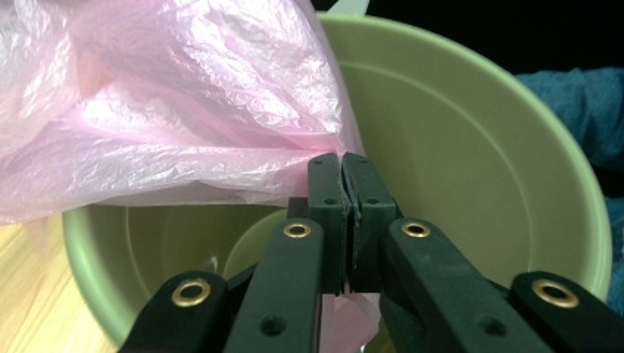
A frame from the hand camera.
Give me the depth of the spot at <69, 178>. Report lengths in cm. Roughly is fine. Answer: 11 cm
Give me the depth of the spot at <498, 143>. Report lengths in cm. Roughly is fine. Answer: 19 cm
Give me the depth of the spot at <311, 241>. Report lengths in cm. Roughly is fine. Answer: 7 cm
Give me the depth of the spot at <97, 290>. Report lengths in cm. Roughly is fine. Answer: 10 cm
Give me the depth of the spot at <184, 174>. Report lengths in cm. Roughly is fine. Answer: 11 cm
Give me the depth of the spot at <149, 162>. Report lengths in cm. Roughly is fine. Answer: 11 cm
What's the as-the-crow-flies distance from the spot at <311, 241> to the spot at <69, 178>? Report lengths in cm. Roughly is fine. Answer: 9 cm
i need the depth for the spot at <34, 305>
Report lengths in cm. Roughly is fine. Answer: 27 cm
